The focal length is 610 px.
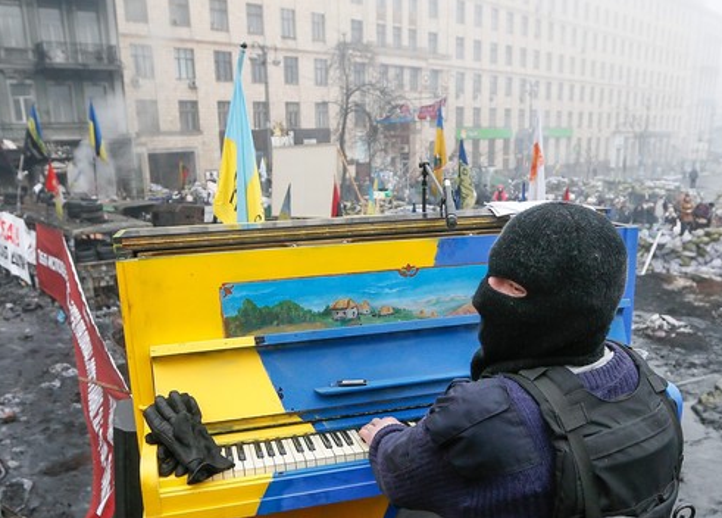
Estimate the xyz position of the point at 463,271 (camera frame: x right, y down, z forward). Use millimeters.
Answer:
(550, 85, 3372)

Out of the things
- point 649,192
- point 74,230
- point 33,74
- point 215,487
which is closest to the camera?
point 215,487

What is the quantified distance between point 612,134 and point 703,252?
199ft

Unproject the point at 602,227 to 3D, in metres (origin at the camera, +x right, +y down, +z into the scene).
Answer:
(0.65, -0.07, 1.72)

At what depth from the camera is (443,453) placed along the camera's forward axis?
157 cm

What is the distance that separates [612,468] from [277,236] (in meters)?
2.19

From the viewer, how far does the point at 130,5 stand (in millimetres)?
35030

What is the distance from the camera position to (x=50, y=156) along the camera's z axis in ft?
61.8

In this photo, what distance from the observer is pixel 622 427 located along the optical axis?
62.1 inches

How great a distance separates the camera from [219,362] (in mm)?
2707

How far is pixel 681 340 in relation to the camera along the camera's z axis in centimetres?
1201

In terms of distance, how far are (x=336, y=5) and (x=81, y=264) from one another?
3551 centimetres

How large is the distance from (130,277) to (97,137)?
17.6 metres

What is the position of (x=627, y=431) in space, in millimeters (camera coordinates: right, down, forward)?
(680, 451, 1575)

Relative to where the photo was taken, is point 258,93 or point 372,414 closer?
point 372,414

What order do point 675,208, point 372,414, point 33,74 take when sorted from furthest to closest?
point 33,74 → point 675,208 → point 372,414

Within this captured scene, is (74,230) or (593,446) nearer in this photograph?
(593,446)

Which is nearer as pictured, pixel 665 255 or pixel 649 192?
pixel 665 255

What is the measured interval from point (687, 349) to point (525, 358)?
1133cm

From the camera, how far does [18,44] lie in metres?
30.8

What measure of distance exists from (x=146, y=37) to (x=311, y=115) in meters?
11.6

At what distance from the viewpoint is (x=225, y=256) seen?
2875mm

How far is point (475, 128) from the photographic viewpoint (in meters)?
56.3
